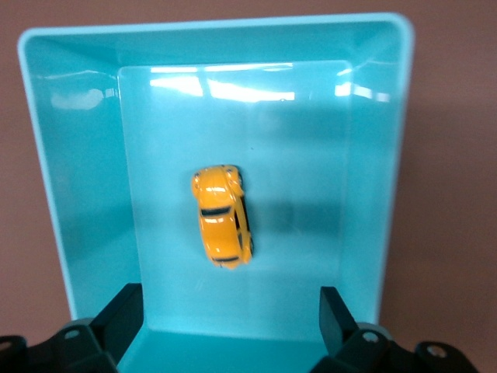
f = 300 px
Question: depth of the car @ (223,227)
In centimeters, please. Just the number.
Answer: 27.4

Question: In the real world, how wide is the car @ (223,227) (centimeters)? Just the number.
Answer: 4.5

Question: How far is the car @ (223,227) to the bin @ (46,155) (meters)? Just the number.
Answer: 0.147

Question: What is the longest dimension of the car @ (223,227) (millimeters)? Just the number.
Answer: 102

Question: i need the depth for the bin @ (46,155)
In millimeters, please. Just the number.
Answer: 215

